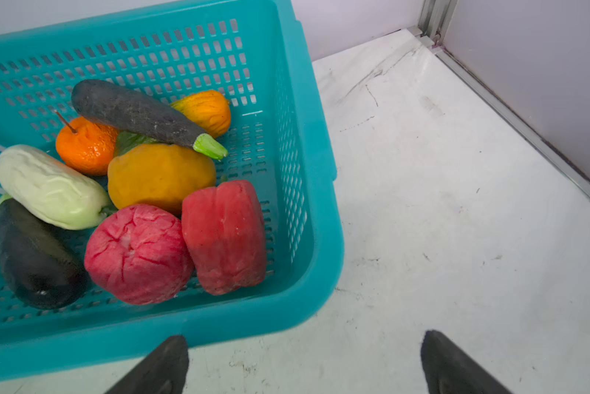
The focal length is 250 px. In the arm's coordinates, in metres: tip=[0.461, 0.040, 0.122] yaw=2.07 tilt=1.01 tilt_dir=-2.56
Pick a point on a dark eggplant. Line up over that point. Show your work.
Dark eggplant: at (110, 104)
Going straight down, the gripper lands at: (318, 353)
Gap right in the image ≈ -0.159 m
Gap up in the image ≈ 0.168 m
Image right, in the arm's axes = (cos(yaw), sin(yaw)) = (cos(2.07), sin(2.07)) = (-0.479, 0.878)
Image up, in the arm's axes = (-sin(yaw), cos(yaw)) = (-0.878, -0.479)
Move = gap right × image right + gap up × image up = -0.159 × (-0.479, 0.878) + 0.168 × (-0.878, -0.479) = (-0.071, -0.220) m
New position = tip + move = (0.461, 0.040) + (-0.071, -0.220) = (0.390, -0.180) m
Distance to move = √((-0.071)² + (-0.220)²) = 0.231 m
Already lined up (within 0.02 m)? 0.231 ≥ 0.02, so no
